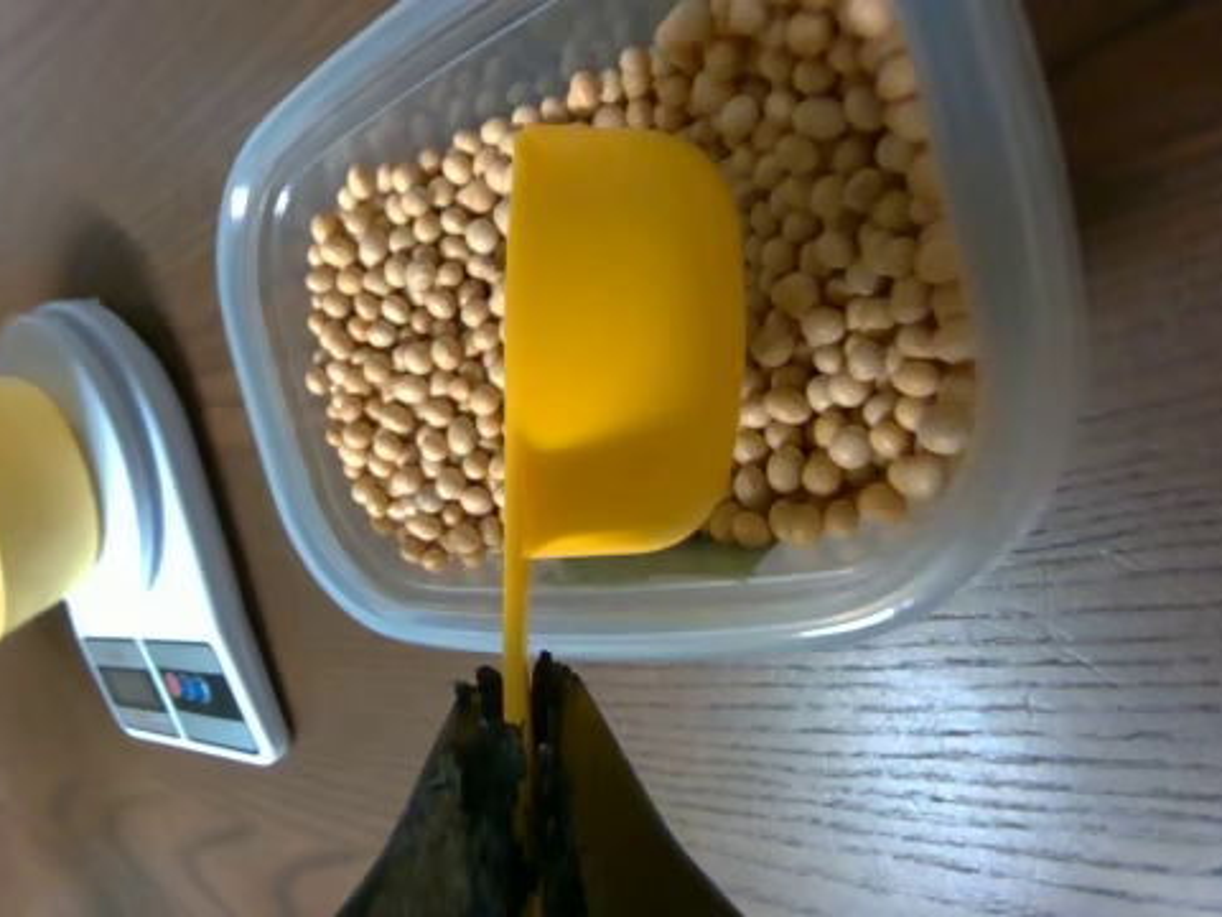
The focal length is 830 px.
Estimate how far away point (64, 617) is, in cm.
51.1
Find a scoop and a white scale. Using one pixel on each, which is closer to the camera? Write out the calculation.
Scoop: at (622, 240), depth ~ 9.9 cm
White scale: at (159, 612), depth ~ 37.1 cm
Compare the depths: 9.9 < 37.1
Closer: scoop
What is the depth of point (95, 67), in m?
0.345
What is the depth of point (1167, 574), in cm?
15.0
